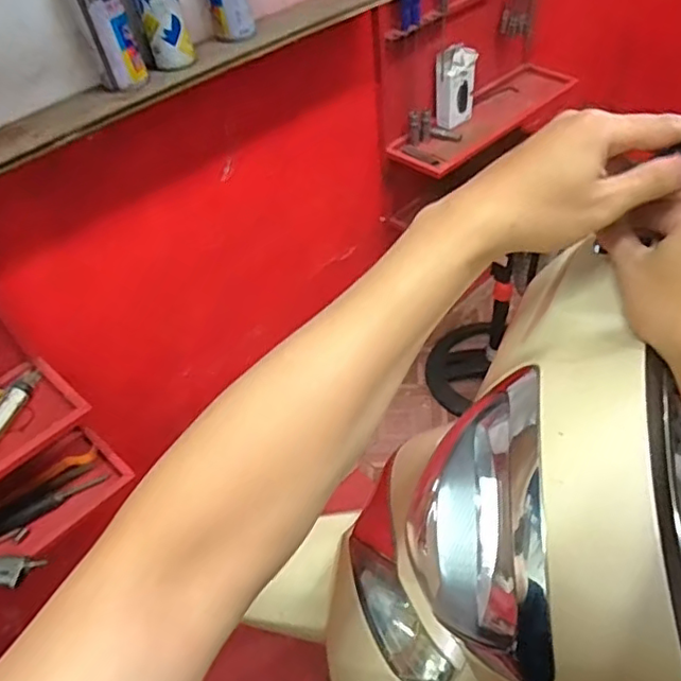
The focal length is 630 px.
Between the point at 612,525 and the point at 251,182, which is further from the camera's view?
the point at 251,182

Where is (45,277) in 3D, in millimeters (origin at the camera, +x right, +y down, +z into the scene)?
(-492, -104, 1114)

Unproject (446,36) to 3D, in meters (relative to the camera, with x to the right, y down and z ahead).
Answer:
(0.252, -0.717, 1.502)

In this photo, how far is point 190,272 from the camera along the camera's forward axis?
1.36m

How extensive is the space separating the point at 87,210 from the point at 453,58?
0.91 metres

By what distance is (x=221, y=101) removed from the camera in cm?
111.3

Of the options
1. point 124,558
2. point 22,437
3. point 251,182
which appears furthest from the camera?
point 251,182

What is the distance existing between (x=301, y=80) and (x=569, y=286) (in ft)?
3.07

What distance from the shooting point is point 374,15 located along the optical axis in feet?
4.24

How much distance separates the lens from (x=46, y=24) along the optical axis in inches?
36.71

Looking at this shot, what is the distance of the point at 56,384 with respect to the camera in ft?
3.71

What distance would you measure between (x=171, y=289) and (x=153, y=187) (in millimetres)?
262

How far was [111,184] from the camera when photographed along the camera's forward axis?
1.07m

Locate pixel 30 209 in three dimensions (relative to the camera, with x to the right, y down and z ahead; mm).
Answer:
(-451, -190, 977)

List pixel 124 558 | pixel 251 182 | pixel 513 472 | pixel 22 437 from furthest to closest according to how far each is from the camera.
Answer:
pixel 251 182
pixel 22 437
pixel 513 472
pixel 124 558

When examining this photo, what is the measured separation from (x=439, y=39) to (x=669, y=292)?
4.326ft

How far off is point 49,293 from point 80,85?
34.9 centimetres

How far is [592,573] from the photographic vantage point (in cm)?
31.1

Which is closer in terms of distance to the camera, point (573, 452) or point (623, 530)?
point (623, 530)

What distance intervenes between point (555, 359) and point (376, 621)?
0.28 metres

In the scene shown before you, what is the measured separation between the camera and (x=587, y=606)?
12.25 inches

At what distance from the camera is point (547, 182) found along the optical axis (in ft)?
1.10

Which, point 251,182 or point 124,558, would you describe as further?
point 251,182
